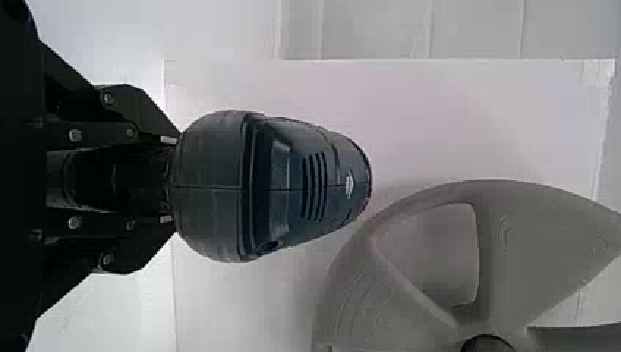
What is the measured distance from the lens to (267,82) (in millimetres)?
297

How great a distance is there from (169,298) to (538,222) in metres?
0.360

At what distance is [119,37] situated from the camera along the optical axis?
9.65 inches

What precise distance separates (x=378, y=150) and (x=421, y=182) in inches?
1.97

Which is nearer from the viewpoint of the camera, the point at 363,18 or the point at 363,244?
the point at 363,244

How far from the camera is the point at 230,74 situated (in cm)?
29.9

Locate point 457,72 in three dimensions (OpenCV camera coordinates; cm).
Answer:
(13.2, -9.4, 28.1)

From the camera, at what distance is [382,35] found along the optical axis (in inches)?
32.77

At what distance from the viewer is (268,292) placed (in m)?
0.325

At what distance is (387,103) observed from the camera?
0.290 metres

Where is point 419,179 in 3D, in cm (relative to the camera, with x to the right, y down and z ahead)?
(10.3, 0.1, 29.6)

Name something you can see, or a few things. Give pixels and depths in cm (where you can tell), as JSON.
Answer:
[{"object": "wheel", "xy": [513, 248], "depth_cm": 22.2}, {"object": "drill", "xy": [279, 188]}]

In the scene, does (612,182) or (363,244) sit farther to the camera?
(612,182)

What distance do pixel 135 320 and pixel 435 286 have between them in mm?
293

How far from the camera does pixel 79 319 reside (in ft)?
0.823

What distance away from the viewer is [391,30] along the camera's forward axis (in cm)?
82.9

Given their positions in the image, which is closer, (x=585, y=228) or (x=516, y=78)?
(x=585, y=228)

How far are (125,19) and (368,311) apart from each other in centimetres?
30.3
